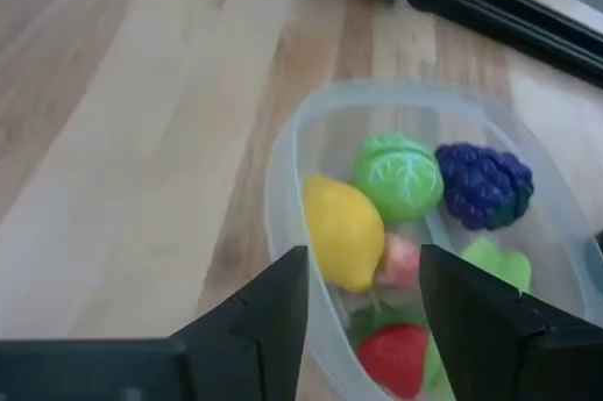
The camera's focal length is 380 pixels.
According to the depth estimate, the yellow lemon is 16.4 cm from the camera.
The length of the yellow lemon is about 5.0 cm.
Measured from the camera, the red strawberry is 15.7 cm away.
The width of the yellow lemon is 3.3 cm.
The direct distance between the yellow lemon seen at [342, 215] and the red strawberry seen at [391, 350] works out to 6.0 cm.
